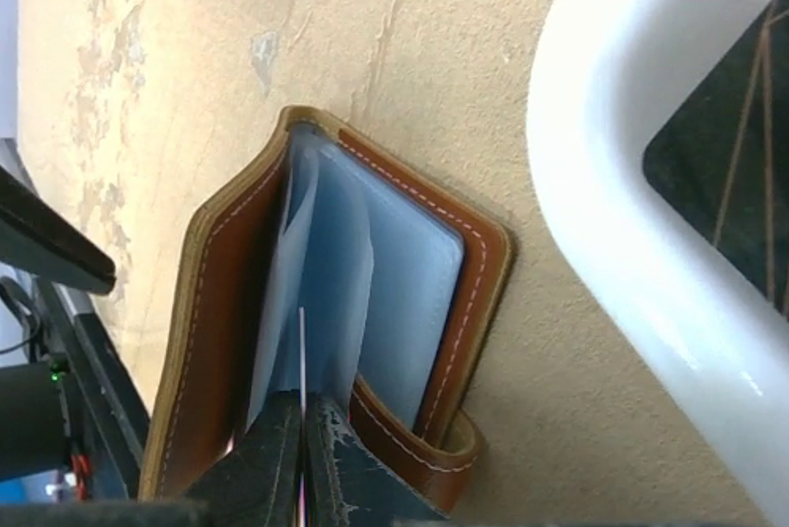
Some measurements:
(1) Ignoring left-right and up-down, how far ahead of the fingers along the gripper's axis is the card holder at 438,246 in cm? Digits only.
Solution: 1.6
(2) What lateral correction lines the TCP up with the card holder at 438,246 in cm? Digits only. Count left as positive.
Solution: -2.6
